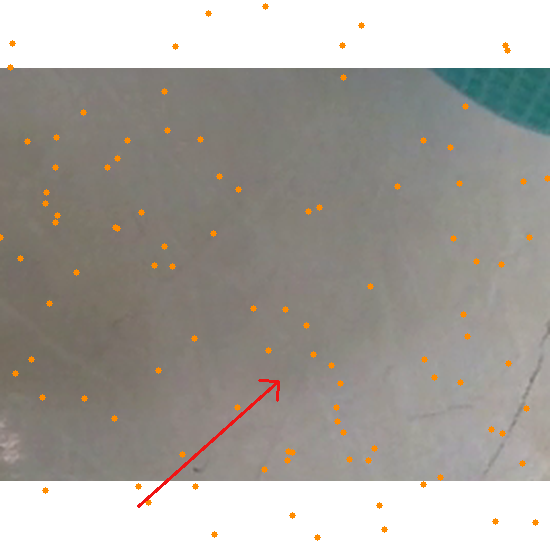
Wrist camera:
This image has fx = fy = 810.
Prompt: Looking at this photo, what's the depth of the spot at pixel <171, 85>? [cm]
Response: 8.8 centimeters

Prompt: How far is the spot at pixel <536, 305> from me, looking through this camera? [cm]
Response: 13.8 centimeters

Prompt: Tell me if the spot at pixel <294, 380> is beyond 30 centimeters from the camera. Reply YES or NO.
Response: NO

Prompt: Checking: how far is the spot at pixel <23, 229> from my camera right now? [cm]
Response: 8.5 centimeters

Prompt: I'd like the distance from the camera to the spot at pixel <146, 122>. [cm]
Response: 8.8 centimeters

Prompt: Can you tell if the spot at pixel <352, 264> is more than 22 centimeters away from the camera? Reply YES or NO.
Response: NO

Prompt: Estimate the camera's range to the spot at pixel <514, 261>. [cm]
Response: 13.1 centimeters

